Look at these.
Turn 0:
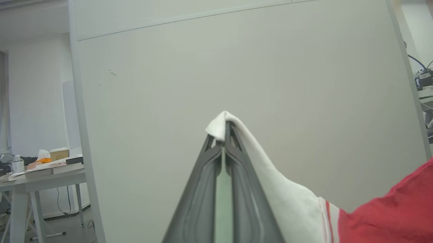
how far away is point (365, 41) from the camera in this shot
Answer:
528mm
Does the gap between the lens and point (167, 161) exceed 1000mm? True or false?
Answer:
False
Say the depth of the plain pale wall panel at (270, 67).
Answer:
513mm
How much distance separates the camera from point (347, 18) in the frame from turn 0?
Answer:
522mm
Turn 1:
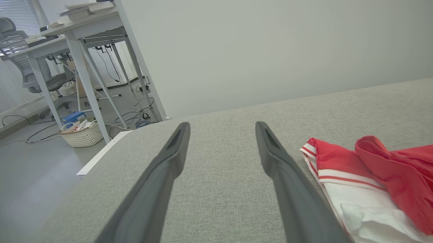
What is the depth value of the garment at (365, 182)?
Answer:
195mm
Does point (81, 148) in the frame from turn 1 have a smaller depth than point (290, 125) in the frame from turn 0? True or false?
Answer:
False
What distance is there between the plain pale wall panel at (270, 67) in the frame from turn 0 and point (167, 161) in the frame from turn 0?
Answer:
434mm
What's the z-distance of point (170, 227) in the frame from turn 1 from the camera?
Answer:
221mm
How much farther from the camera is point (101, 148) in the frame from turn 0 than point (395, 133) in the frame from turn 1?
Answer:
232mm
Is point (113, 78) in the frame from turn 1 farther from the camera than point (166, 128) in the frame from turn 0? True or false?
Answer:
True
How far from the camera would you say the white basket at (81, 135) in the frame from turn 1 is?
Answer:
1223mm
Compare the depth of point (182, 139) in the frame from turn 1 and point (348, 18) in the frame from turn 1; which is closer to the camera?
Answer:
Point (182, 139) in the frame from turn 1
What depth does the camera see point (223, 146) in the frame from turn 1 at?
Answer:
335mm
